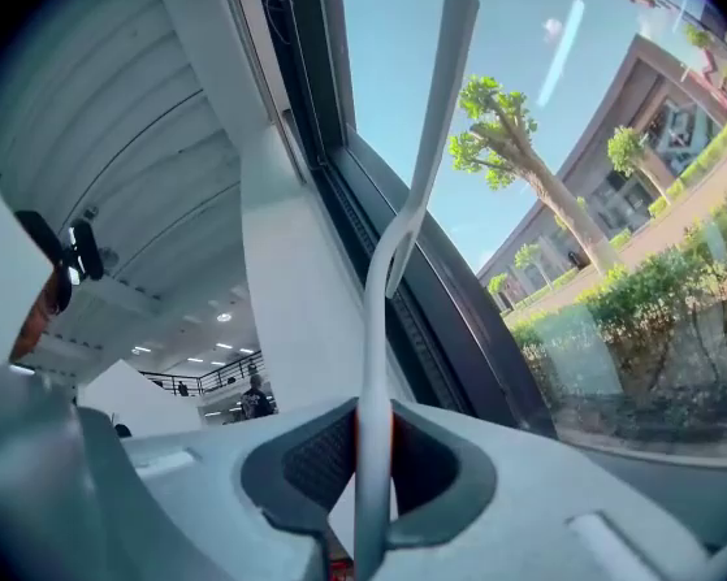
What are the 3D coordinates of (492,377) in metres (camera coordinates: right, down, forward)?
(0.182, 0.123, 0.229)

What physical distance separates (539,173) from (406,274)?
3.490m

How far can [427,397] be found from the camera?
10.45 inches

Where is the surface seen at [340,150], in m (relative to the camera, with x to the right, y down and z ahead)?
(-0.067, -0.377, 0.470)

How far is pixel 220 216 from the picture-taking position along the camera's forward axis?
55.51 inches

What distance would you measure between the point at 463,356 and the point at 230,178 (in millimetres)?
1739

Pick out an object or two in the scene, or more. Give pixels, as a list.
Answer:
- blade (438,99)

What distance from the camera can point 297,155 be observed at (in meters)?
0.432

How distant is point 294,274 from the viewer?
41.3cm

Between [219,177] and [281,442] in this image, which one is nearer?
[281,442]

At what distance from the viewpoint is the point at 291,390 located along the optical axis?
1.042ft

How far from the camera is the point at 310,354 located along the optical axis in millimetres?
342

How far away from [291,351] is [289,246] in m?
0.242

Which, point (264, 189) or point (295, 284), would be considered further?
point (264, 189)

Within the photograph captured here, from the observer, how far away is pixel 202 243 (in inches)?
59.66

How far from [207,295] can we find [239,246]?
631 millimetres

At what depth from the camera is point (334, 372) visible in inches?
12.76

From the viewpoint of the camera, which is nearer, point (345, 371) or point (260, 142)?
point (345, 371)
